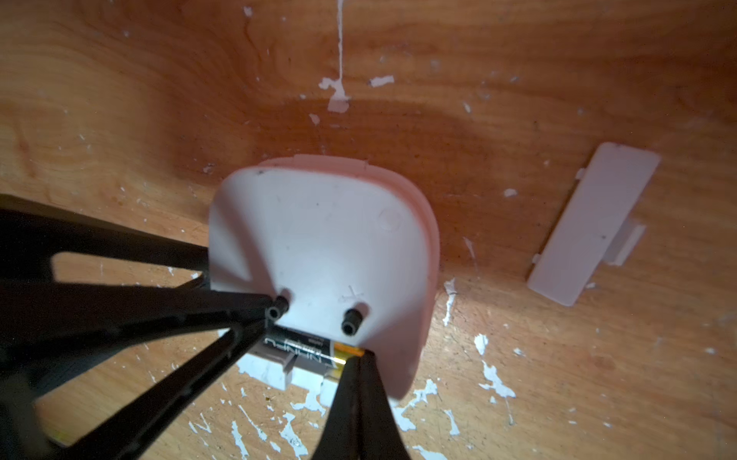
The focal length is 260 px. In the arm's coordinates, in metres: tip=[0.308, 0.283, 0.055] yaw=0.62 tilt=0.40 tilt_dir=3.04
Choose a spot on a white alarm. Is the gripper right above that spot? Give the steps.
White alarm: at (323, 238)
Where the gripper would land: (387, 313)
Gap right in the image ≈ -0.015 m
Gap up in the image ≈ 0.045 m
Image right, in the arm's axes = (cos(yaw), sin(yaw)) = (cos(0.62), sin(0.62)) = (0.814, 0.581)
Image up, in the arm's axes = (-sin(yaw), cos(yaw)) = (-0.581, 0.814)
Move = gap right × image right + gap up × image up = -0.015 × (0.814, 0.581) + 0.045 × (-0.581, 0.814) = (-0.038, 0.028) m
New position = tip + move = (0.308, 0.283) + (-0.038, 0.028) = (0.270, 0.311) m
Distance to move = √((-0.038)² + 0.028²) = 0.047 m
Lined up (within 0.02 m)? 0.047 ≥ 0.02, so no
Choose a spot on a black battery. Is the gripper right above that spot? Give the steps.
Black battery: at (303, 346)
Where the gripper would land: (387, 313)
Gap right in the image ≈ -0.027 m
Gap up in the image ≈ 0.002 m
Image right, in the arm's axes = (cos(yaw), sin(yaw)) = (cos(0.62), sin(0.62)) = (0.814, 0.581)
Image up, in the arm's axes = (-sin(yaw), cos(yaw)) = (-0.581, 0.814)
Move = gap right × image right + gap up × image up = -0.027 × (0.814, 0.581) + 0.002 × (-0.581, 0.814) = (-0.023, -0.014) m
New position = tip + move = (0.308, 0.283) + (-0.023, -0.014) = (0.285, 0.269) m
Distance to move = √((-0.023)² + (-0.014)²) = 0.027 m
Lined up (within 0.02 m)? 0.027 ≥ 0.02, so no
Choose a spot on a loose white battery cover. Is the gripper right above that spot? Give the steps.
Loose white battery cover: at (590, 223)
Where the gripper would land: (387, 313)
Gap right in the image ≈ 0.079 m
Gap up in the image ≈ 0.050 m
Image right, in the arm's axes = (cos(yaw), sin(yaw)) = (cos(0.62), sin(0.62)) = (0.814, 0.581)
Image up, in the arm's axes = (-sin(yaw), cos(yaw)) = (-0.581, 0.814)
Move = gap right × image right + gap up × image up = 0.079 × (0.814, 0.581) + 0.050 × (-0.581, 0.814) = (0.035, 0.087) m
New position = tip + move = (0.308, 0.283) + (0.035, 0.087) = (0.343, 0.370) m
Distance to move = √(0.035² + 0.087²) = 0.094 m
Lined up (within 0.02 m)? 0.094 ≥ 0.02, so no
